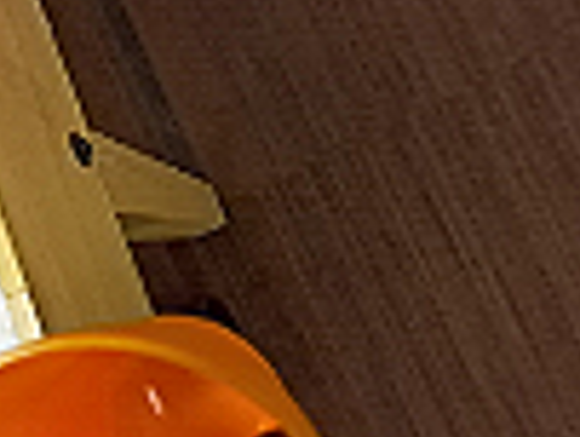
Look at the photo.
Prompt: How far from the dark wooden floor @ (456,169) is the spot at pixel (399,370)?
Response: 37.9 cm.

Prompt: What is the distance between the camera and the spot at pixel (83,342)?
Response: 10.9 cm.

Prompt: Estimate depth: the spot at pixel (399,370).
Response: 99.0 cm.

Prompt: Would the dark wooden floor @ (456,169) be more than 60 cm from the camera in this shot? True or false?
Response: True.

